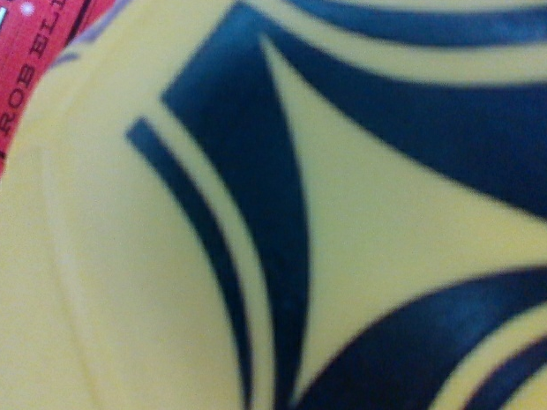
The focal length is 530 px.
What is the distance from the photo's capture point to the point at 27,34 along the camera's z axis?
0.176 metres

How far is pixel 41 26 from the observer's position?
17.6cm

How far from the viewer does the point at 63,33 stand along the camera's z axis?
176mm

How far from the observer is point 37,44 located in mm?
177
